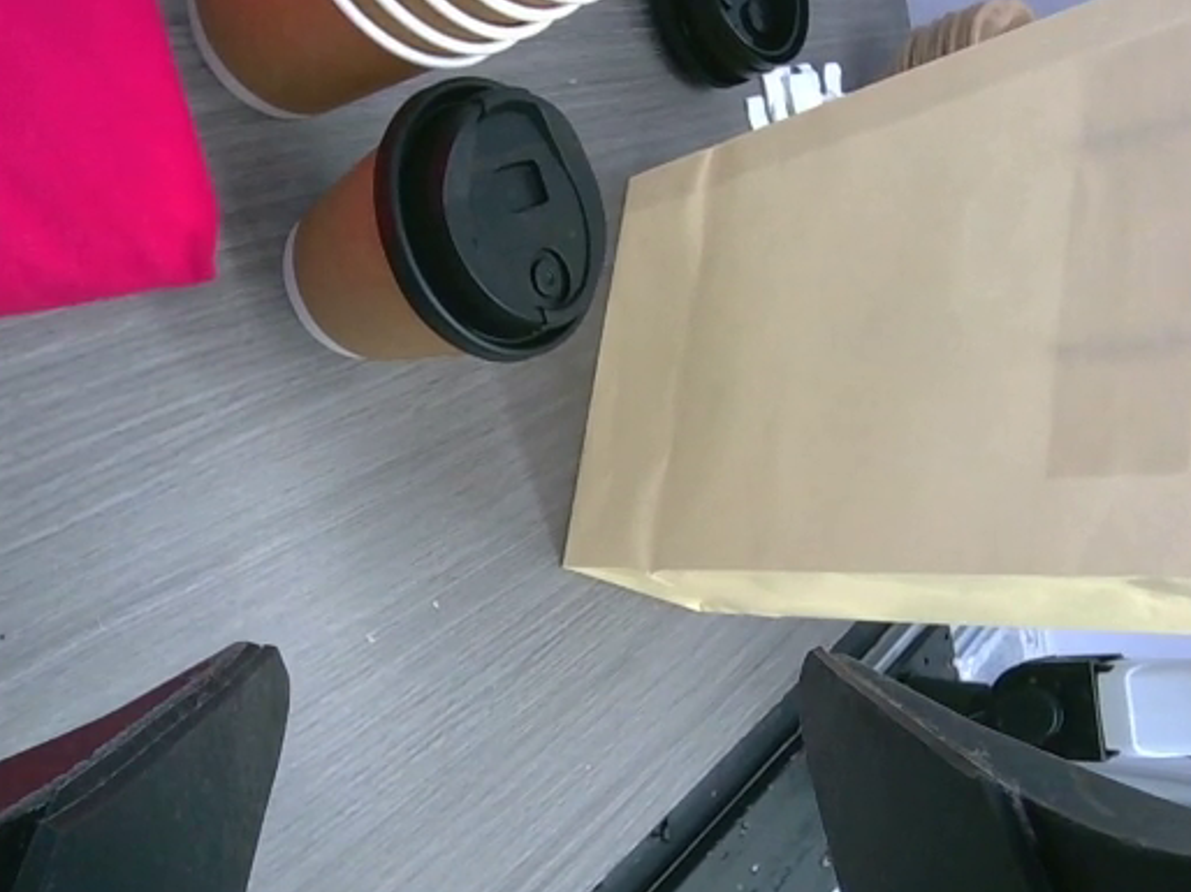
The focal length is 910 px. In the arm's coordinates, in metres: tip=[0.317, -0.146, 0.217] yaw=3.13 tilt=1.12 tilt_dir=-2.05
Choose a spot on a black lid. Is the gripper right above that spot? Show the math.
Black lid: pixel (490, 188)
Where the gripper would land: (119, 630)
Offset right in the picture ≈ 0.069 m
Offset up in the picture ≈ 0.136 m
Picture right, in the arm's axes = (cos(yaw), sin(yaw)) = (cos(3.13), sin(3.13)) = (-1.000, 0.012)
Picture up, in the arm's axes = (-sin(yaw), cos(yaw)) = (-0.012, -1.000)
Move = offset right × picture right + offset up × picture up = 0.069 × (-1.000, 0.012) + 0.136 × (-0.012, -1.000) = (-0.071, -0.135) m
Target = tip + move = (0.317, -0.146) + (-0.071, -0.135) = (0.246, -0.281) m
Length of the move = √((-0.071)² + (-0.135)²) = 0.153 m
Lined up (within 0.02 m)? 0.153 ≥ 0.02, so no
